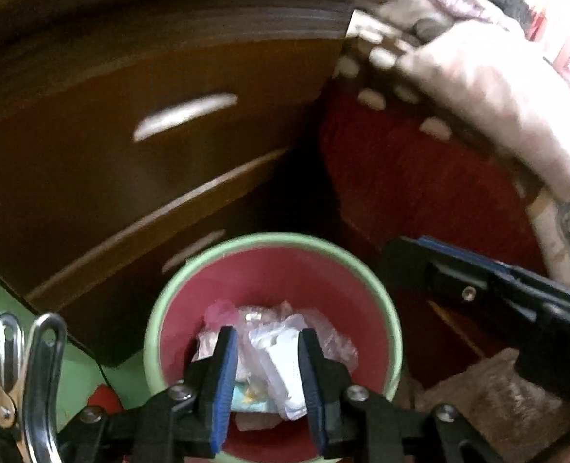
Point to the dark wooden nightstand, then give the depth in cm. (108, 160), 17.9 cm
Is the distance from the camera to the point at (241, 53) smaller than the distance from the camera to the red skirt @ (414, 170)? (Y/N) Y
